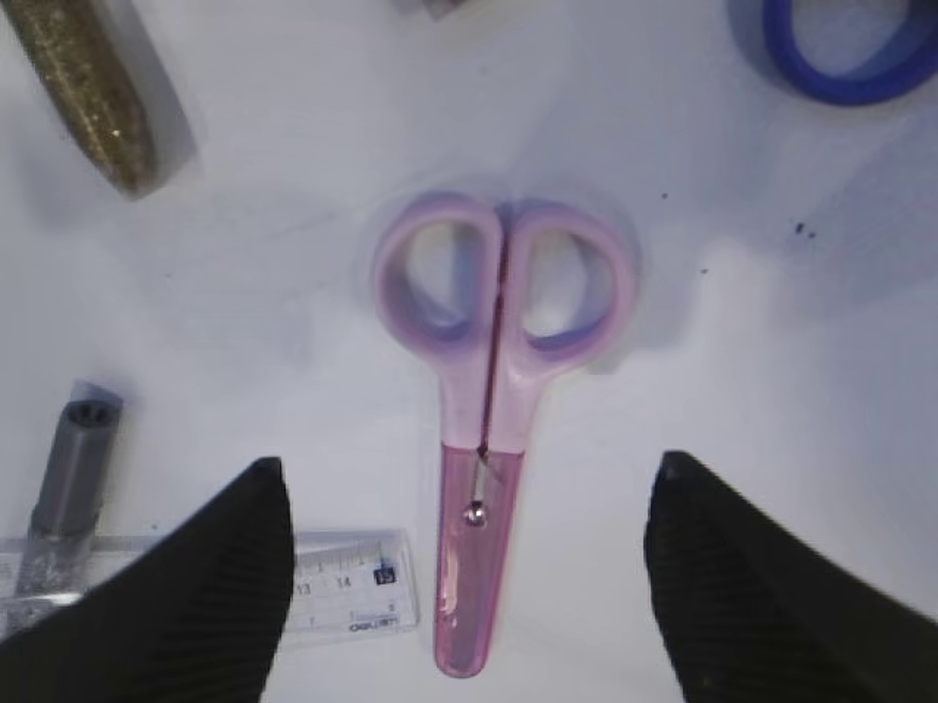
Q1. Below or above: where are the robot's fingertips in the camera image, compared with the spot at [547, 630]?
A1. above

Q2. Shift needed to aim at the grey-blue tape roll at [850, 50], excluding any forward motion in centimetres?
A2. 6.8 cm right; 6.4 cm up

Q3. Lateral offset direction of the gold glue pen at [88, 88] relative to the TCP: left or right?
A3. left

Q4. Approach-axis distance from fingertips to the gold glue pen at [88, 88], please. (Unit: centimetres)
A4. 3.7 cm

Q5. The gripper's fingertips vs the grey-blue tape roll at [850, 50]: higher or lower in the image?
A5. lower

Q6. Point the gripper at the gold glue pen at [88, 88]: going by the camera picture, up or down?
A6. up

